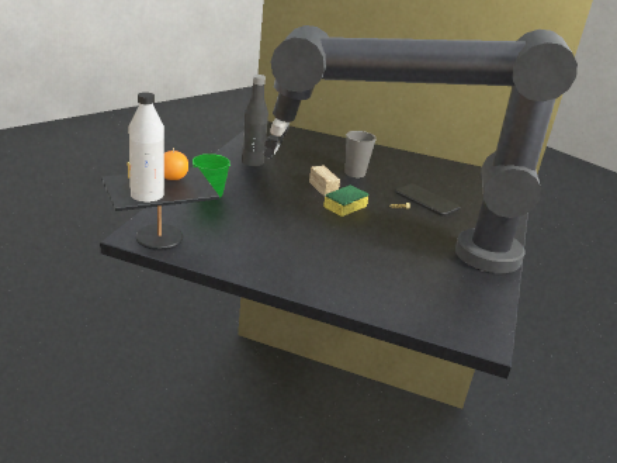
**Question:** Which one's nearer, the bottle near <146, 151> or the sponge near <346, 200>? Tell me briefly.
**Answer:** It looks like the bottle is nearer.

**Question:** Of the cup near <359, 152> and pixel <488, 162>, which has the smaller depth? Tell me briefly.
**Answer:** Going with pixel <488, 162>.

**Question:** Which sits further from the lens, pixel <59, 383> or pixel <537, 103>? Tell me briefly.
**Answer:** Pixel <59, 383>.

**Question:** What's the z-distance of pixel <477, 59> from the camera (feet)? A rough figure will do. Tell me briefly.
**Answer:** It's 4 ft away.

**Question:** What depth would a depth sensor at the camera report for pixel <415, 185> (feet)? A rough figure will do. Tell me briefly.
**Answer:** It's about 6 ft away.

**Question:** For pixel <541, 442> and pixel <193, 170>, which is farther from the camera? Tell me briefly.
**Answer:** Pixel <541, 442> is deeper.

**Question:** Not the pixel distance, the real one: how far is pixel <477, 59> from the bottle near <146, 151> (feet)? A rough figure will do. Tell me briefly.
**Answer:** My estimate is 2 ft.

